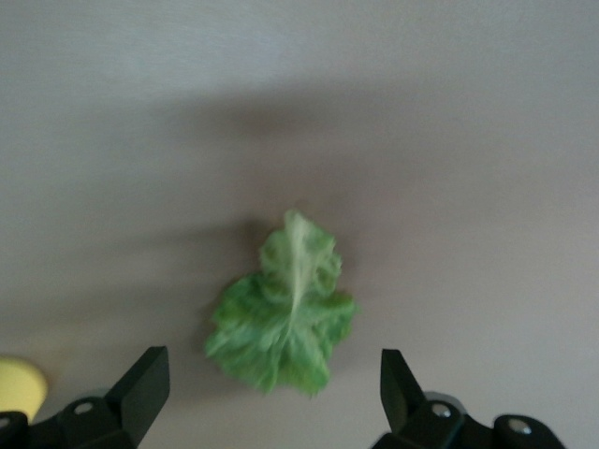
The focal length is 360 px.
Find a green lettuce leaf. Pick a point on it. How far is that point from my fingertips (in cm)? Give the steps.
Where the fingertips would meet: pixel (278, 357), depth ≈ 16.4 cm
Green lettuce leaf: pixel (282, 318), depth ≈ 28.3 cm
Forward = object depth - fingertip depth = 28.3 - 16.4 = 11.9 cm
Right of the fingertips ≈ -0.5 cm
Down from the fingertips ≈ 1.2 cm
Total distance = sqrt(forward^2 + right^2 + down^2) = sqrt(11.9^2 + (-0.5)^2 + 1.2^2) = 12.0 cm
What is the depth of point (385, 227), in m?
0.288
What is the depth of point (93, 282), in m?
0.267
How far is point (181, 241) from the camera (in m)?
0.266
